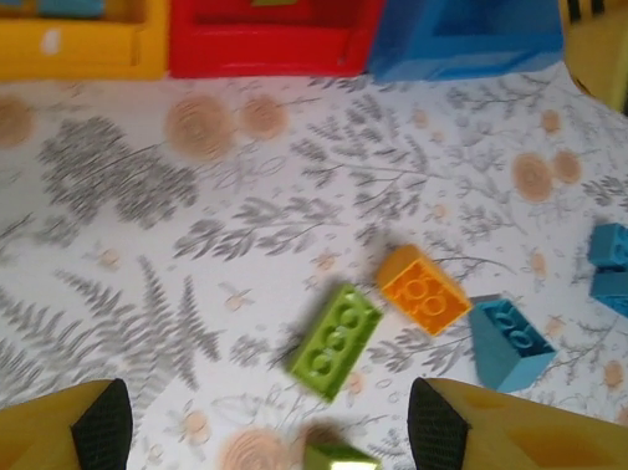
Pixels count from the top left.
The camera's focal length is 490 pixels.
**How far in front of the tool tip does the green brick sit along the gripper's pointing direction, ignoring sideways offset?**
That'd be 15.8 centimeters.

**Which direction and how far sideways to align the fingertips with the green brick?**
Close to 4.1 centimeters to the right.

